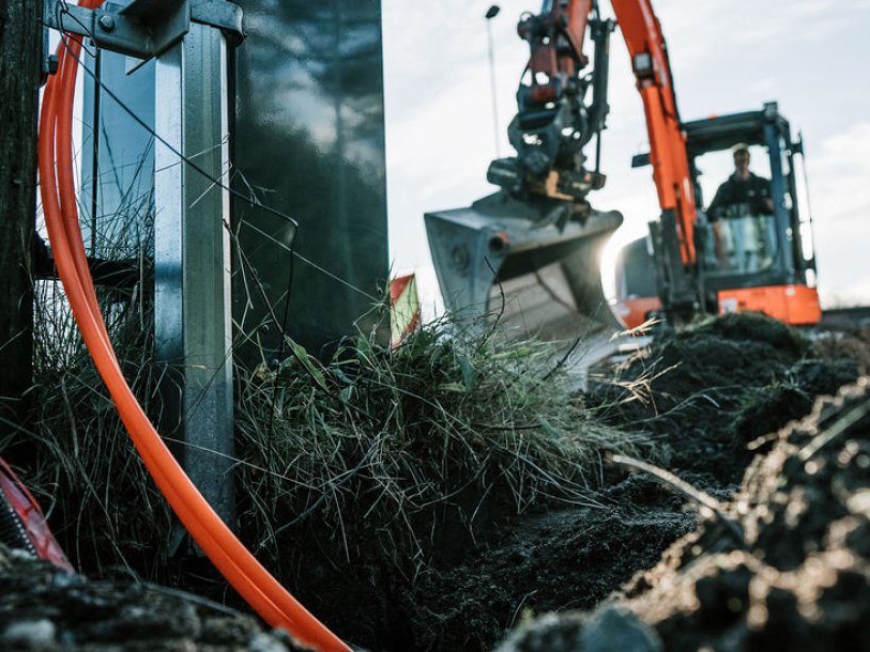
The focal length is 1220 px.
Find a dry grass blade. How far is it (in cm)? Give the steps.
Location: (686, 491)
Edge pixels: (613, 453), (746, 537)
Apparent size = sqrt((746 - 613)^2 + (537 - 453)^2) = 157 px
Actual size ≈ 20.9 cm
Distance from the camera = focal length * actual size / apparent size = 1220 * 20.9 / 157 = 162.4 cm
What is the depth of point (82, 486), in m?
2.317
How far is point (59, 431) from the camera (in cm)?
235.7
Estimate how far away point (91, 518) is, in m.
2.317
